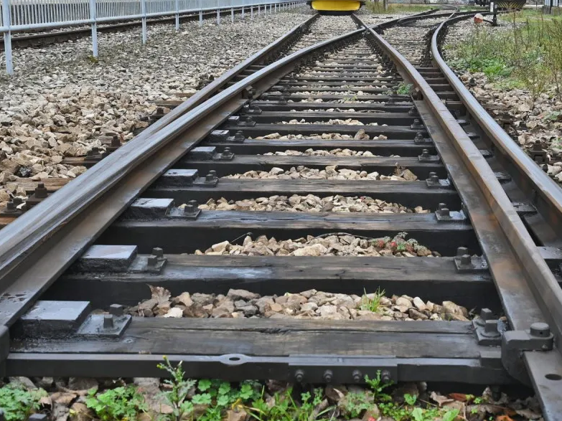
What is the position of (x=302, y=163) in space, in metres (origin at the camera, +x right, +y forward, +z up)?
(0.11, 4.51, 0.24)

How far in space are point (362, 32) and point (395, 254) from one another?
1465cm

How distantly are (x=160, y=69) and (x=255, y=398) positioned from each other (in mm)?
8940

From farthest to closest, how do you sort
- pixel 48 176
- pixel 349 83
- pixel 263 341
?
pixel 349 83
pixel 48 176
pixel 263 341

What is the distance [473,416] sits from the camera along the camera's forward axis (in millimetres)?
2035

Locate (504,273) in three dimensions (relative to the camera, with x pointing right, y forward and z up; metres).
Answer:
(0.64, 2.56, -0.18)

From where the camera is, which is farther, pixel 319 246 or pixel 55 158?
pixel 55 158

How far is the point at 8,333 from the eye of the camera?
222 cm

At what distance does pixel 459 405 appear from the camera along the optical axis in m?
2.07

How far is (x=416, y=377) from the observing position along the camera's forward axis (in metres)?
2.09

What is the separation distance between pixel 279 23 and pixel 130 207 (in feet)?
66.3

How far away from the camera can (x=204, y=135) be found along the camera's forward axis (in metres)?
4.96

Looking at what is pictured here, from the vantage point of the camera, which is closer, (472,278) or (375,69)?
(472,278)

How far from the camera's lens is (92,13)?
12.0m

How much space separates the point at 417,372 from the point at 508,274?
23.9 inches

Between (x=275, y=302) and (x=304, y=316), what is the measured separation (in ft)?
0.47

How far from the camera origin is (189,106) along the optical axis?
5.77 metres

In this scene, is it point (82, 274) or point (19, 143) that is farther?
point (19, 143)

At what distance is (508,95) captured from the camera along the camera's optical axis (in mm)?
8030

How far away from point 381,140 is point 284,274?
8.53 ft

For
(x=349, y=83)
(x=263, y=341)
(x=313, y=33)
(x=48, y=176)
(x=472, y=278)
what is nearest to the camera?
(x=263, y=341)

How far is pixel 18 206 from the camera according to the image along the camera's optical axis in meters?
3.43

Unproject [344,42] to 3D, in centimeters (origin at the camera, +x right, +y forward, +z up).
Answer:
(102, 1446, 271)
